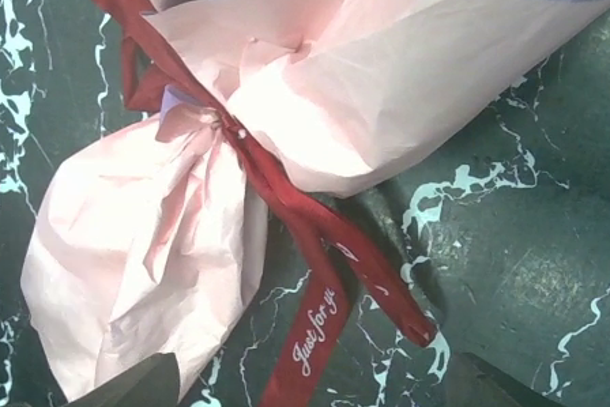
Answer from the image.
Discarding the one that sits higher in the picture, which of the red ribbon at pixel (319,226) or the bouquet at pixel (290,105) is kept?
the red ribbon
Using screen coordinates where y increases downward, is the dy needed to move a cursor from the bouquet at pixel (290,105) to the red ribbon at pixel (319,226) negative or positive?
positive
